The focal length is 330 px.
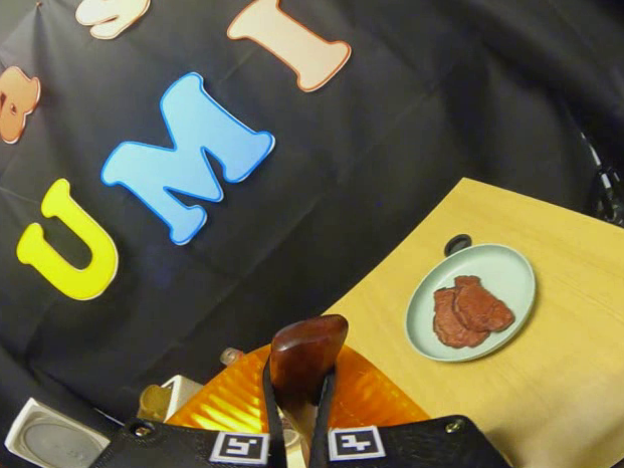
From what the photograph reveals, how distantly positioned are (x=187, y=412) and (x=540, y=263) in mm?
457

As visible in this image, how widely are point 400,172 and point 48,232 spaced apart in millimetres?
970

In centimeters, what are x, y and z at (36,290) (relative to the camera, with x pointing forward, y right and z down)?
(71.8, -83.6, 22.7)

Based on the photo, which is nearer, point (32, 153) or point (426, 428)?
point (426, 428)

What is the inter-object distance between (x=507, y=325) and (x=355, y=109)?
0.593 m

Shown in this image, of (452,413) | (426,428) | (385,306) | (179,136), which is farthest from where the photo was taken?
(179,136)

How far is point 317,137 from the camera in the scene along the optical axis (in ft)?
2.322

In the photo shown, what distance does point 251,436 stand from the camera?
2.76 inches

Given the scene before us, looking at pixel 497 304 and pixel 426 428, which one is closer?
pixel 426 428

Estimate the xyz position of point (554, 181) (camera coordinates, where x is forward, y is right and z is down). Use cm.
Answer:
(69.3, 66.3, -14.2)

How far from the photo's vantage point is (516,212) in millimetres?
466

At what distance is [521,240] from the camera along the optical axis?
42.6 cm

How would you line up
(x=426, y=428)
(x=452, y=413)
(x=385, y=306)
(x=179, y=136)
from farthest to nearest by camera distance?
(x=179, y=136) → (x=385, y=306) → (x=452, y=413) → (x=426, y=428)

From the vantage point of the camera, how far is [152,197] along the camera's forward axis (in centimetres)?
71.8

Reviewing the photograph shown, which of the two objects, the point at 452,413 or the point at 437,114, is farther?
the point at 437,114

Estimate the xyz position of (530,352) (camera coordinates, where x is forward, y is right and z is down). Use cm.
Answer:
(30.0, 26.0, 16.6)

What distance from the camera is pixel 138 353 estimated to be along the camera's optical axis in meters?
0.808

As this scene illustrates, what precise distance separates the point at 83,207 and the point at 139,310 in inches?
13.80

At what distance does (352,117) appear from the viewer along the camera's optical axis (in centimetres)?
69.6

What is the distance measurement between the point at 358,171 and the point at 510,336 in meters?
0.532

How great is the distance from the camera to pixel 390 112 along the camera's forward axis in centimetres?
69.6

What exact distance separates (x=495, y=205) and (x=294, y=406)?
550mm

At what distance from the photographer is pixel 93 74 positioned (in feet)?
2.010
